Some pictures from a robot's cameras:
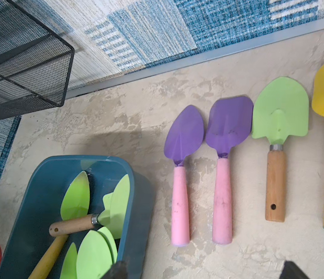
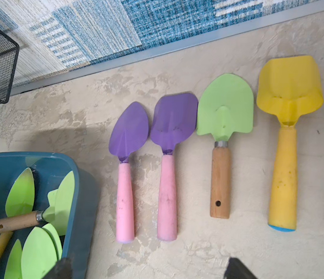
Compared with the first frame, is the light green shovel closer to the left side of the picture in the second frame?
yes
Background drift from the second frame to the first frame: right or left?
right
